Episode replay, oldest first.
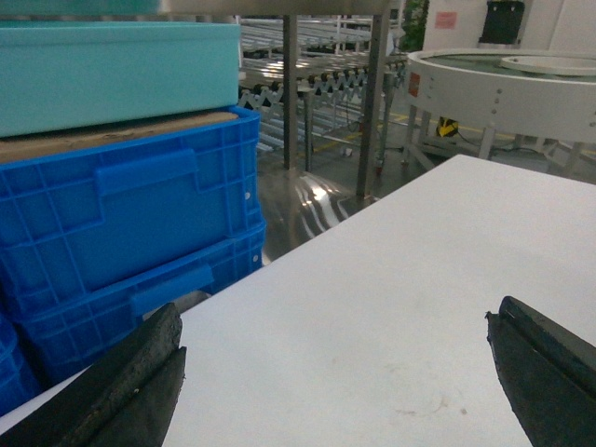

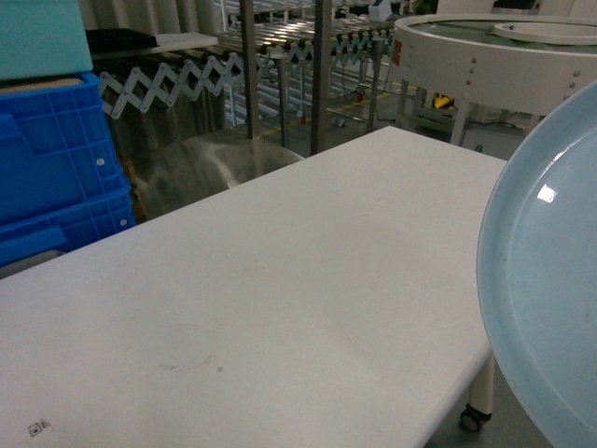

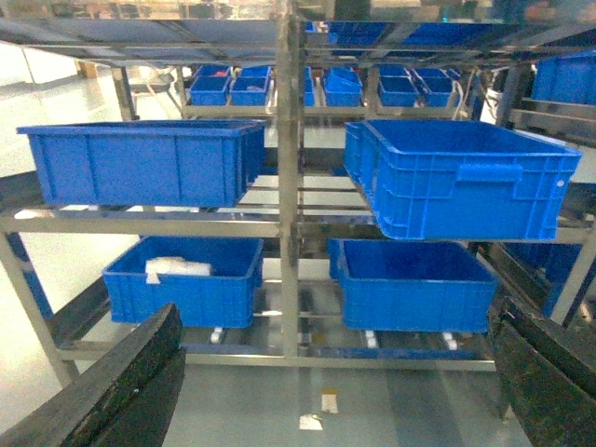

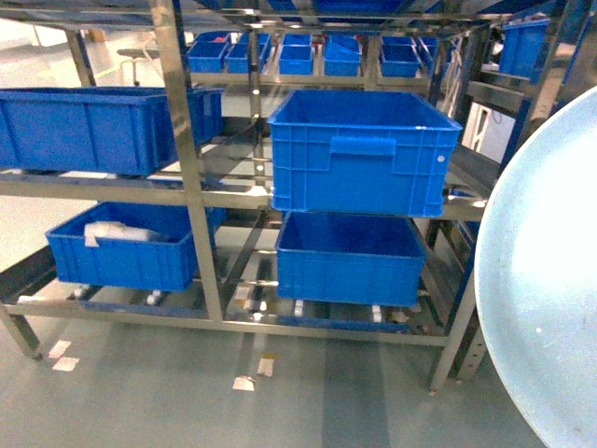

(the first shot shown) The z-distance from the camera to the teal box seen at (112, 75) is 16 inches.
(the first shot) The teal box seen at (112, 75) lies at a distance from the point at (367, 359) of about 16 inches.
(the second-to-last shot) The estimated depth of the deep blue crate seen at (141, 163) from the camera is 32 inches.
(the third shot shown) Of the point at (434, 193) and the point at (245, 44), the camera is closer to the point at (434, 193).
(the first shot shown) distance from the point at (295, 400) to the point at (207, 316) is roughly 6 inches
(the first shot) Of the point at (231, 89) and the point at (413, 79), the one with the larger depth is the point at (413, 79).
